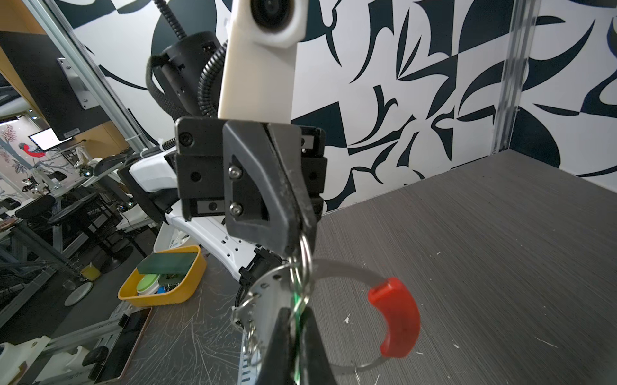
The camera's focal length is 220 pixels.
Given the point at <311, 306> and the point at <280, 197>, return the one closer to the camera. the point at <280, 197>
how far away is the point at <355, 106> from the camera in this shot 61.5 cm
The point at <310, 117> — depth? 61.9 cm
